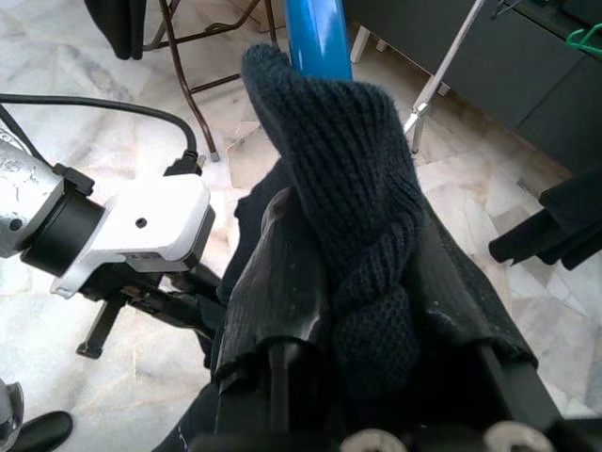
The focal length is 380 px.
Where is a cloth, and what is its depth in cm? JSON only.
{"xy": [118, 18], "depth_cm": 81.0}
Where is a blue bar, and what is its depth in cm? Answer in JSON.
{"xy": [316, 27], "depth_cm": 7.3}
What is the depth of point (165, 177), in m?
0.22
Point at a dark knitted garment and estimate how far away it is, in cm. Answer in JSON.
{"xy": [335, 132], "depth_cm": 5.6}
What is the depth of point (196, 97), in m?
1.33
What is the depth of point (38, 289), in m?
0.86
